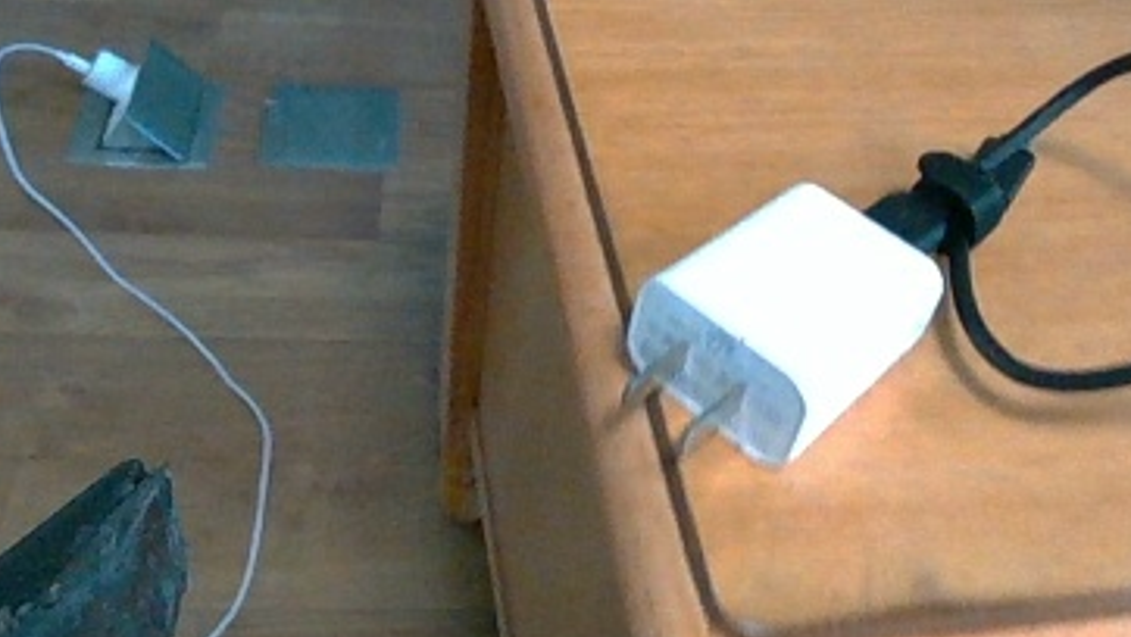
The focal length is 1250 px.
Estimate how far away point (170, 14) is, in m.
1.28
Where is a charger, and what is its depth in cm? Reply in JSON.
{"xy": [788, 310], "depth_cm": 22.5}
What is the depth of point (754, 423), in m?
0.23
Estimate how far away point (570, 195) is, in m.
0.29
